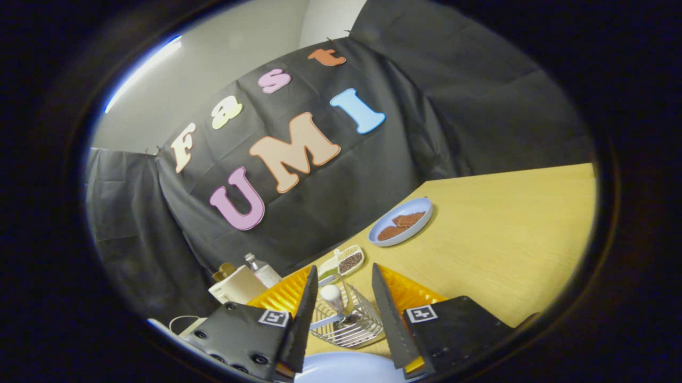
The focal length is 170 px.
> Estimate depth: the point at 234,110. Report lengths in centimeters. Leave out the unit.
78.7
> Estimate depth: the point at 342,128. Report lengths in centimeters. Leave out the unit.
79.3
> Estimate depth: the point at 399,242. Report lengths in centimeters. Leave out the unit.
38.9
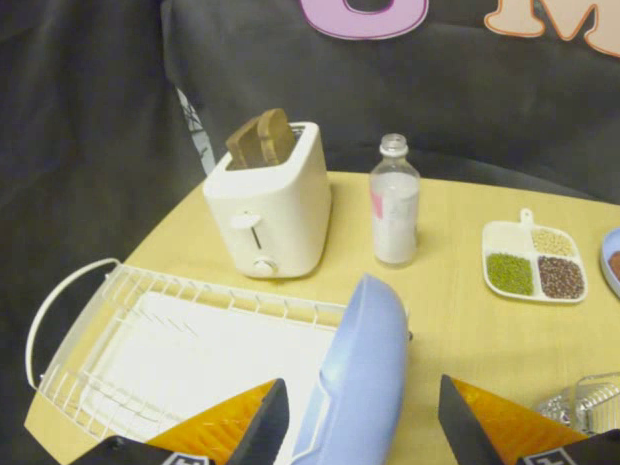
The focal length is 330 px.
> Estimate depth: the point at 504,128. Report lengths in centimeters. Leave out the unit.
59.8
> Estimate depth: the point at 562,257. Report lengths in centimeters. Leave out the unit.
36.6
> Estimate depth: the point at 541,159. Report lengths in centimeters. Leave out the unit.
59.5
